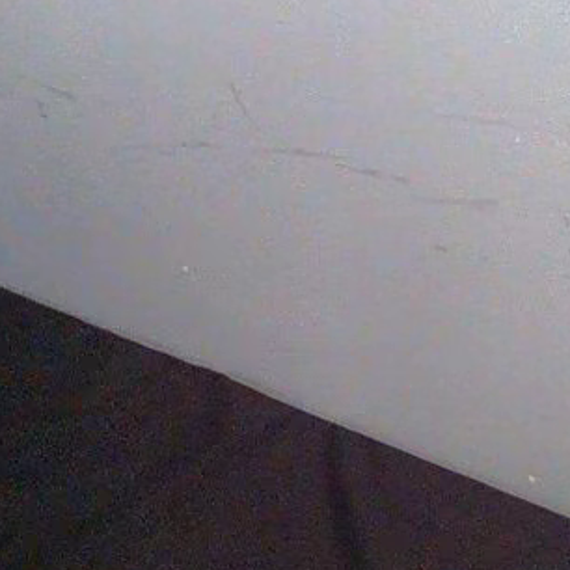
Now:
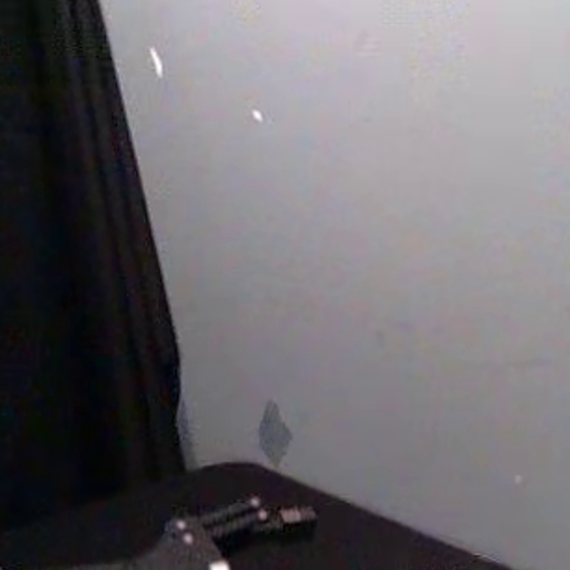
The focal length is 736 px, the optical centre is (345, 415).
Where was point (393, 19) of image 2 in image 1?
out of view
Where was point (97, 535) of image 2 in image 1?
out of view
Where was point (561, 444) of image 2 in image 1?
[224, 233]
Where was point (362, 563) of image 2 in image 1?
[22, 354]
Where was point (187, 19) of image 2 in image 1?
out of view
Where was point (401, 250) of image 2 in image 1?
out of view
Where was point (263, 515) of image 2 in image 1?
out of view
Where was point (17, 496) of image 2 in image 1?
out of view
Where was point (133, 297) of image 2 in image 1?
out of view
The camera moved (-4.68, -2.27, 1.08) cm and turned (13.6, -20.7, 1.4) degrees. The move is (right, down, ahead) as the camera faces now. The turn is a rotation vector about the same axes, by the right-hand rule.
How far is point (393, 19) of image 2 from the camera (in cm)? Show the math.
Same point in image 1: out of view, so can't triangulate
Depth ≈ 53.1 cm
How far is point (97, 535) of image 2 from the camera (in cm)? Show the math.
Same point in image 1: out of view, so can't triangulate
Depth ≈ 70.5 cm
